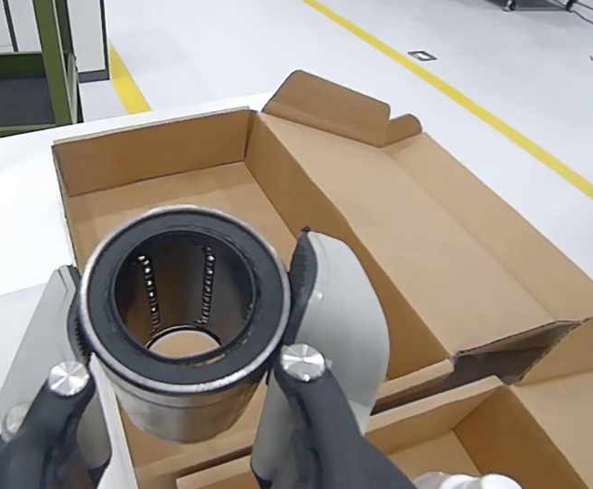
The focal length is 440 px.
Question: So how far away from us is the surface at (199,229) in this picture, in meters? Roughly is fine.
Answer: 0.11 m.

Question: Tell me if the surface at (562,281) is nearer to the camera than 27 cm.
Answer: No.

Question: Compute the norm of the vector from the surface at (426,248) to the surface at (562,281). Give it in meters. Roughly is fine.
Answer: 0.16 m.

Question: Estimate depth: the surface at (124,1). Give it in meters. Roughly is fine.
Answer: 2.44 m.

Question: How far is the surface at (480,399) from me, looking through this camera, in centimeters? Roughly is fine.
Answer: 30 cm.

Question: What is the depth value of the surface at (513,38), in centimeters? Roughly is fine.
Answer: 286 cm.

